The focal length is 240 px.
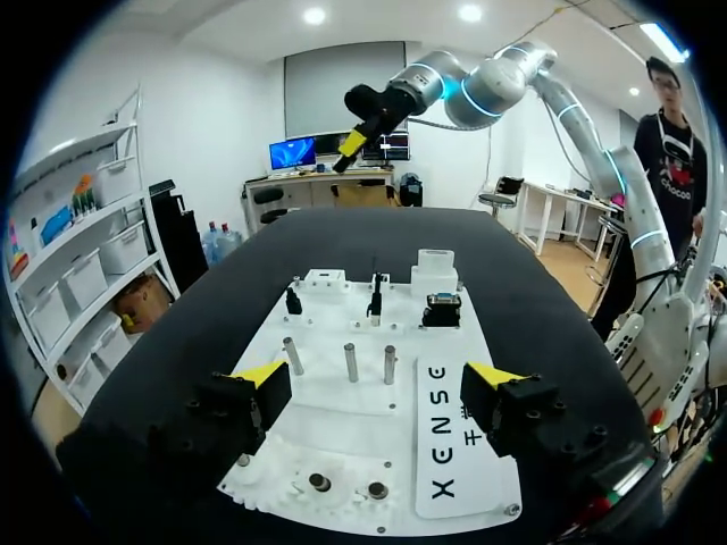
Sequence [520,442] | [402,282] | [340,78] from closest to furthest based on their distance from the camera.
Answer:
[520,442]
[402,282]
[340,78]

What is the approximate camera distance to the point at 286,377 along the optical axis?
4.10 inches

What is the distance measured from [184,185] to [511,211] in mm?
3558

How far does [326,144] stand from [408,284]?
306.4 centimetres

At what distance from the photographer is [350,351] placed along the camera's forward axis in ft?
0.57

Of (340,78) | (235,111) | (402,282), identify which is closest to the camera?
(402,282)

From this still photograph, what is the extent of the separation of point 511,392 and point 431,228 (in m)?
0.55

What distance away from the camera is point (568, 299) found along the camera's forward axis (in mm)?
296

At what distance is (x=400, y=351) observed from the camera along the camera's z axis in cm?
22.7

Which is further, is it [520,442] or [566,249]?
[566,249]

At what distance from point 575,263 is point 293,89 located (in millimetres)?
4351

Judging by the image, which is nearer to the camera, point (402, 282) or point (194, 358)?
point (194, 358)

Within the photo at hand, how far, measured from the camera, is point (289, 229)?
0.60 meters

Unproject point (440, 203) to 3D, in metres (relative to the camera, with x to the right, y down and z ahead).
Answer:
(0.848, -0.955, 2.920)

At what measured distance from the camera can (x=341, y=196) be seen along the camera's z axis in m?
1.75

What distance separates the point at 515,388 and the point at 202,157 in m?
2.62

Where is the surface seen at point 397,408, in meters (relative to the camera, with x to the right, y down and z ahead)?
(0.018, 0.103, 0.168)

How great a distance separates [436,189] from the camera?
2.84 metres

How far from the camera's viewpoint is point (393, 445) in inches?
5.52

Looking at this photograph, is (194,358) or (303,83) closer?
(194,358)

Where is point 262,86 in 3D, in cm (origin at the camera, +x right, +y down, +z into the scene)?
(-145.0, -247.8, 211.1)

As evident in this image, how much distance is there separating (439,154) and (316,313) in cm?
296.4

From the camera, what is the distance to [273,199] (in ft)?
7.01
